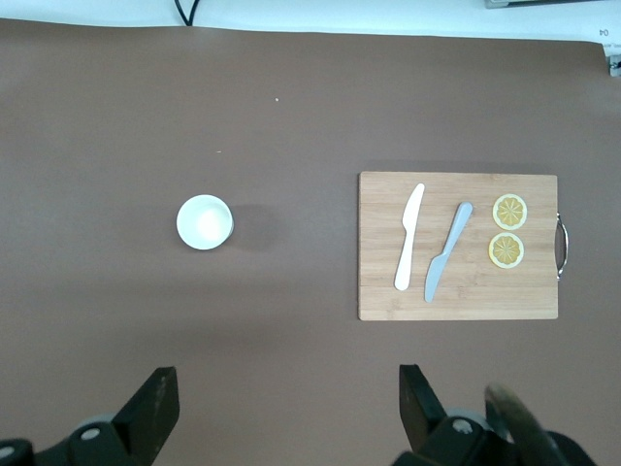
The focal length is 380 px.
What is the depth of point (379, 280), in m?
0.60
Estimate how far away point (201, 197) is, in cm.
52.9
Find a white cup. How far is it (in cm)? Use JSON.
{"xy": [204, 218], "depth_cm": 55.2}
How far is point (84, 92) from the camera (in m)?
0.60
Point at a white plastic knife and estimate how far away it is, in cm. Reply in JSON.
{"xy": [410, 214], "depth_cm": 59.6}
